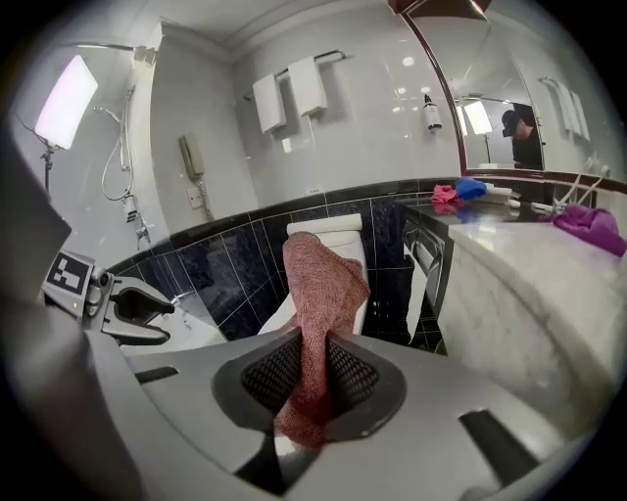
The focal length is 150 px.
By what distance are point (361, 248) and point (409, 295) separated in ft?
1.52

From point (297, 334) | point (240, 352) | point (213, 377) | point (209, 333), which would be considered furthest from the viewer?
point (209, 333)

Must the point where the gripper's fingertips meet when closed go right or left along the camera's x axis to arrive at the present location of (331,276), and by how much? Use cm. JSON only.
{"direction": "right", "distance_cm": 2.0}

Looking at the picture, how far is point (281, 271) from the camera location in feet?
3.51

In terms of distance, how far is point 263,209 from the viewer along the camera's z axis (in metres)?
0.91

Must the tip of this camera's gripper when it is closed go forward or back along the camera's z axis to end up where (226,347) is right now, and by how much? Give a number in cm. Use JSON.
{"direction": "back", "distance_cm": 4.1}

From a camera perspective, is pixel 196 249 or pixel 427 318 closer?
pixel 196 249

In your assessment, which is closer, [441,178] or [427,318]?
[441,178]

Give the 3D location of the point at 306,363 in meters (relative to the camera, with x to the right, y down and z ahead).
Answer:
(-0.006, 0.079, 0.092)

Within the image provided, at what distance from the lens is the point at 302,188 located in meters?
0.77

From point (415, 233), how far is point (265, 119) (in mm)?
853

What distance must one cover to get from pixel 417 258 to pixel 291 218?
70.0cm

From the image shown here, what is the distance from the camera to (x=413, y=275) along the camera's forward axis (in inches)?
14.95

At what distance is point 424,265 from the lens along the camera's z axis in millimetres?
309

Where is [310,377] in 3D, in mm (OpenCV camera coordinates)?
(-4, 88, 88)

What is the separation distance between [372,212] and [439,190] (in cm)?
32.1

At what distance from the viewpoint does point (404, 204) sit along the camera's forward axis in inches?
20.58

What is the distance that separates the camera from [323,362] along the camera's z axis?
9.1 cm

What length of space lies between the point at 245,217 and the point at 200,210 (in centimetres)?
27.9

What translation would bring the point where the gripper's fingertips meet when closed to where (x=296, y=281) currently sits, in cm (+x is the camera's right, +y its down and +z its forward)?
(-0.8, -3.2, 0.7)

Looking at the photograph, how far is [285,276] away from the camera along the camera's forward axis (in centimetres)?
108.0

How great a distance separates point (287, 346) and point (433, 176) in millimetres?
832

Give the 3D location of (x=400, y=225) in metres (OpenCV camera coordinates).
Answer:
(0.402, -0.137, 0.636)

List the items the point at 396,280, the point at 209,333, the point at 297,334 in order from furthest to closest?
the point at 396,280 > the point at 209,333 > the point at 297,334

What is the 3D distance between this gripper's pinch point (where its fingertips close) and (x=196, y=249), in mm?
664

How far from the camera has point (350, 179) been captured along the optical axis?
67.2 centimetres

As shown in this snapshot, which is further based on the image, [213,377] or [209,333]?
[209,333]
